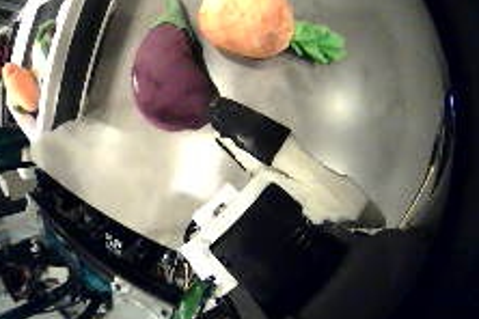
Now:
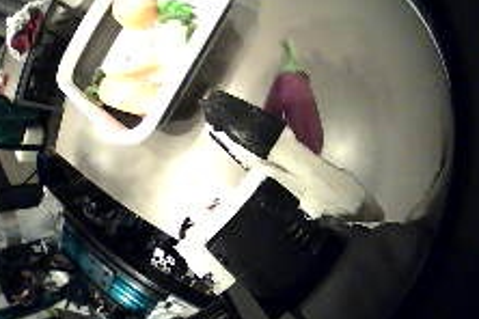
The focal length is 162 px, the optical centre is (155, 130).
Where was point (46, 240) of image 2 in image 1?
[33, 239]
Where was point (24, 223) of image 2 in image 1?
[13, 226]
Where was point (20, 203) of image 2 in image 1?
[13, 211]
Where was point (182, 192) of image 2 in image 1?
[109, 177]
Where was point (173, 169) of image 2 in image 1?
[99, 156]
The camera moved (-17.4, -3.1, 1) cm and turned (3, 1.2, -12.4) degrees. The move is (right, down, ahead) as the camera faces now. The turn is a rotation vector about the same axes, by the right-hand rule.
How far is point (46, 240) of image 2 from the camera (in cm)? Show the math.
In image 1: (33, 239)
Lens distortion: too large to triangulate
Depth ≈ 38.1 cm
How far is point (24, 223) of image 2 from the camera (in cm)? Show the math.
In image 1: (13, 226)
Lens distortion: too large to triangulate
Depth ≈ 32.3 cm
